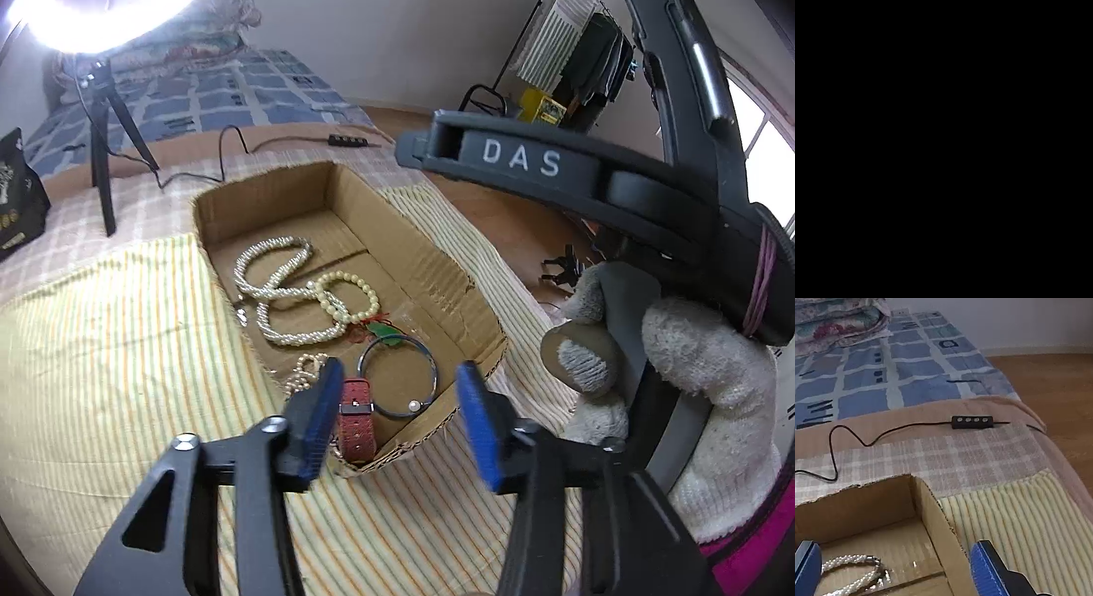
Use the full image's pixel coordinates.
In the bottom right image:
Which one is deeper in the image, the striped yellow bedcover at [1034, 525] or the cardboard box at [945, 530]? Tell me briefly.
The striped yellow bedcover sits farther back.
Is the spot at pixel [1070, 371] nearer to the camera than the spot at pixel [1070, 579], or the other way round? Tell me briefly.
It's the spot at pixel [1070, 579].
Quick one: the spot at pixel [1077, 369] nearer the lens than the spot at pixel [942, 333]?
No
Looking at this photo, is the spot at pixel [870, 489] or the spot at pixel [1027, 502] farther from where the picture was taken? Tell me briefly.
The spot at pixel [1027, 502] sits farther back.
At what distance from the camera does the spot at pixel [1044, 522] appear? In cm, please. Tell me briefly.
Depth: 30.6 cm.
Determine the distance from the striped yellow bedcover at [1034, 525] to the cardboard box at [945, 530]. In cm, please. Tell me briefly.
That's roughly 11.5 cm.
